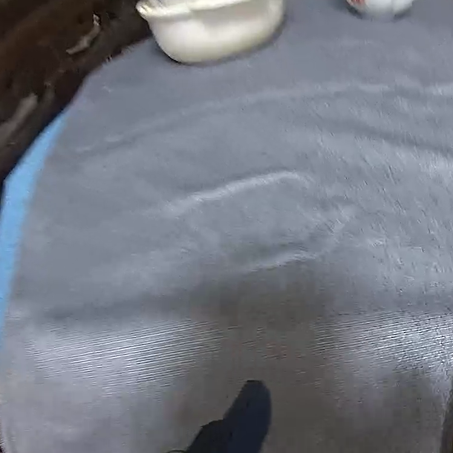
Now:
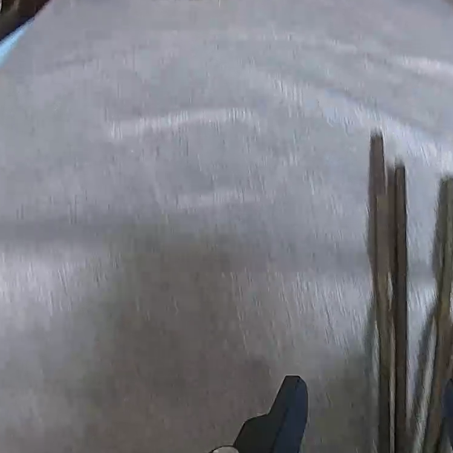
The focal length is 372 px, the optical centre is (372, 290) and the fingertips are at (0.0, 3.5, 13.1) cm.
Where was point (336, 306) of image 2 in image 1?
[402, 348]
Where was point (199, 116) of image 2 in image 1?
[249, 182]
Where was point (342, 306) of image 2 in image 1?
[407, 347]
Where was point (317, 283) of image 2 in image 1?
[384, 329]
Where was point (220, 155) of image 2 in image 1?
[276, 217]
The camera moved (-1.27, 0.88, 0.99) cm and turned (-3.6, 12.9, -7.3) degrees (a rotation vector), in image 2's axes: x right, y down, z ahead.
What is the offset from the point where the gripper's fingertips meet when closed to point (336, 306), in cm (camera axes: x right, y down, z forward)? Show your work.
In image 1: (402, 348)
Lens distortion: small
Corrected for the turn = (402, 348) rotated by (3.6, -12.9, 7.3) degrees = (312, 323)
Disparity in x = 312 - 336 = -24 px
Pixels from centre = 312 - 372 = -60 px
Depth = (focal length * move right - pixels from centre * move ahead) / disparity = (372 * (-1.27) - (-60) * 0.99) / (-24) = (-472.44 - (-59.4)) / (-24) = -413.04 / (-24) = 17.2 cm
Right of the camera = (x - centre x) * depth / focal length = (336 - 372) * 17.2 / 372 = -1.7 cm
Down from the camera = (y - centre y) * depth / focal length = (306 - 290) * 17.2 / 372 = 0.7 cm
From the fingertips = (right, down, depth) - fingertips = (-1.7, 0.7, 17.2) - (0.0, 3.5, 13.1) = (-1.7, -2.8, 4.1) cm
If I closed now, would that point be between the fingertips? no
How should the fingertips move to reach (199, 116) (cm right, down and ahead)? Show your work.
In image 1: (249, 182)
Lens distortion: too large to triangulate
Depth by eye: about 18.9 cm
Right of the camera: about -10.4 cm
Down from the camera: about -10.5 cm
From the fingertips = (right, down, depth) - fingertips = (-10.4, -10.5, 18.9) - (0.0, 3.5, 13.1) = (-10.4, -14.0, 5.8) cm
If I closed now, would that point be between the fingertips? no
